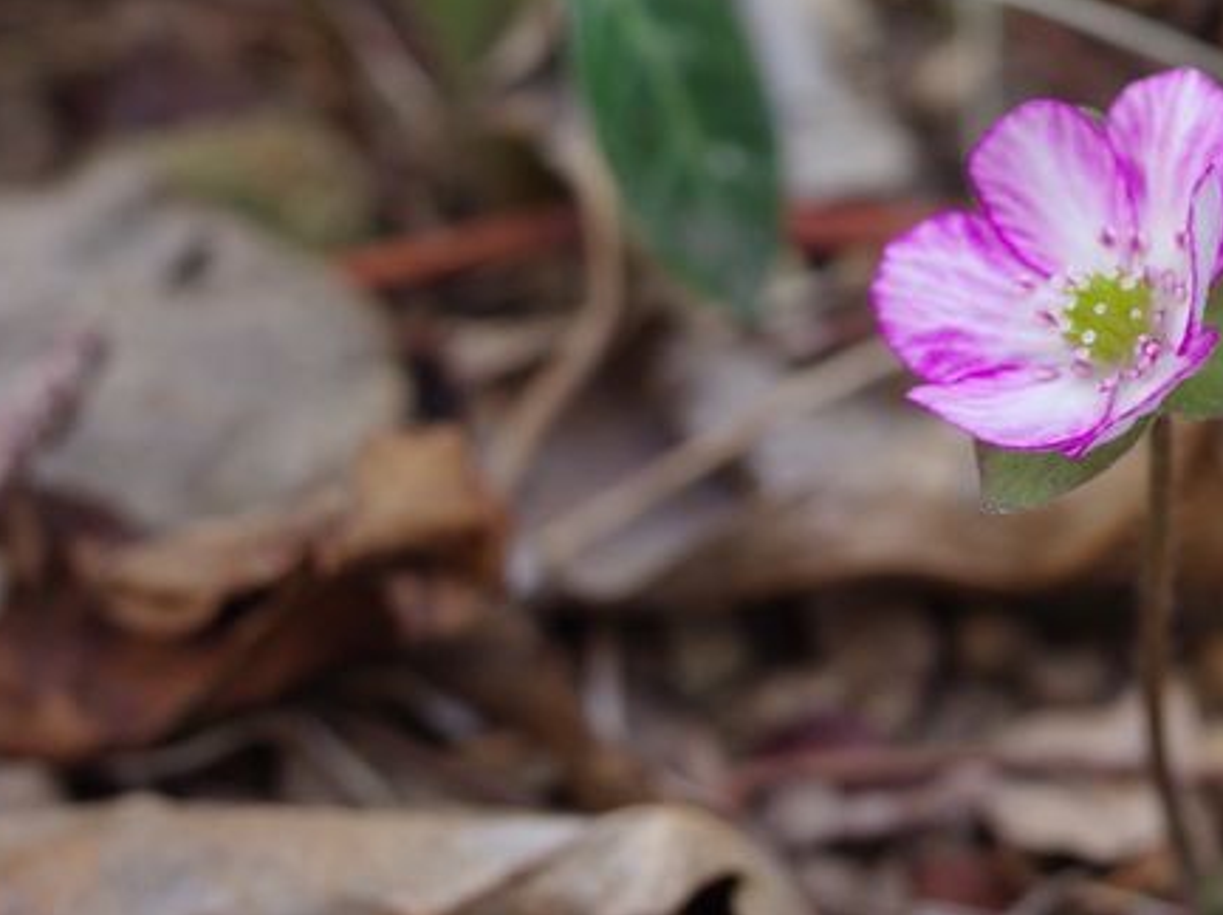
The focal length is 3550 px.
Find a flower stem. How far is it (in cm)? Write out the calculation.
Location: (1165, 650)
Opposite edges: (1156, 419), (1193, 910)
Size in pixels = √((1193 − 1156)² + (910 − 419)²) = 492 px
Physical size ≈ 2.2 cm
Distance from the camera = focal length × physical size / size in pixels = 3550 × 2.2 / 492 = 15.9 cm
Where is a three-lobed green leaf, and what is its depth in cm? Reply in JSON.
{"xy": [1218, 388], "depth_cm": 14.6}
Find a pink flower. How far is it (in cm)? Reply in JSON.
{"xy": [1074, 266], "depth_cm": 16.1}
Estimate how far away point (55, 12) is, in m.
0.223
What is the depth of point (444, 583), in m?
0.183
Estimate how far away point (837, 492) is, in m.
0.192
